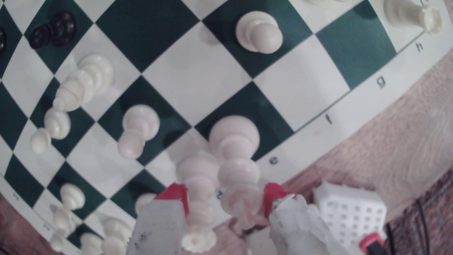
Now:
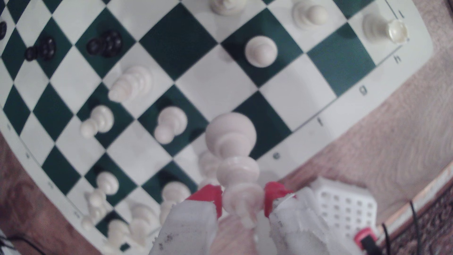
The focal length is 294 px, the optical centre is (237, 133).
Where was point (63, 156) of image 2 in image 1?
[23, 166]
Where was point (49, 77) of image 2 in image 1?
[1, 76]
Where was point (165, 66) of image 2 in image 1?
[129, 52]
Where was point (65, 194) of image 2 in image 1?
[31, 206]
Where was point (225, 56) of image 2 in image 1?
[208, 37]
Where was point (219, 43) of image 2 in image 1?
[200, 20]
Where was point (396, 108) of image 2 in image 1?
[413, 102]
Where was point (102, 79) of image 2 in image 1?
[55, 74]
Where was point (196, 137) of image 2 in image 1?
[172, 142]
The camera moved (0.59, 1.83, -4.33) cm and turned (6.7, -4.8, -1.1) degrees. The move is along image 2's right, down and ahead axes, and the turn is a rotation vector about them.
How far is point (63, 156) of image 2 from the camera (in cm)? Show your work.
In image 1: (23, 166)
Lens distortion: too large to triangulate
Depth ≈ 19.4 cm
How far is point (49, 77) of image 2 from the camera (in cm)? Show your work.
In image 1: (1, 76)
Lens distortion: too large to triangulate
Depth ≈ 17.1 cm
